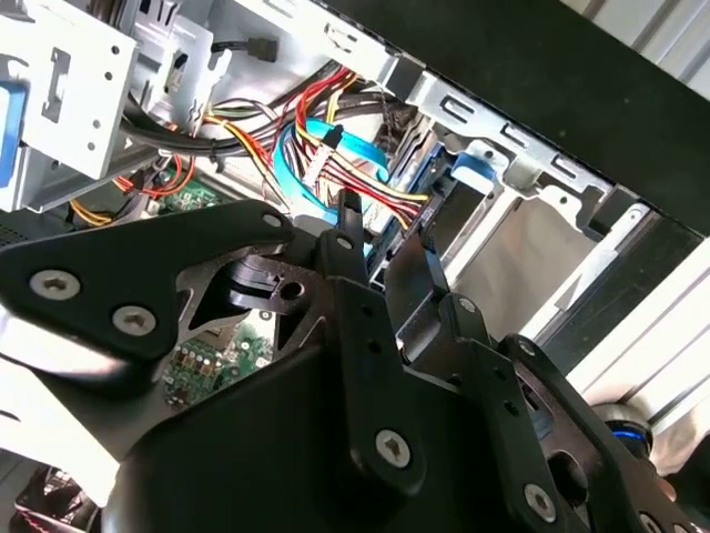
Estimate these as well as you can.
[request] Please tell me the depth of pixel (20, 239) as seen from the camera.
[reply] Somewhere near 0.327 meters.
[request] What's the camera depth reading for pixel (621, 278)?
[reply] Somewhere near 0.169 meters.
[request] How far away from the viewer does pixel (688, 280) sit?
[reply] Somewhere near 0.352 meters.
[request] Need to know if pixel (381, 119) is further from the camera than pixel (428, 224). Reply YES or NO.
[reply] YES.
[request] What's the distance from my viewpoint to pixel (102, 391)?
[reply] I'd estimate 0.065 meters.
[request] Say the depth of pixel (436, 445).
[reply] 0.078 meters or so.
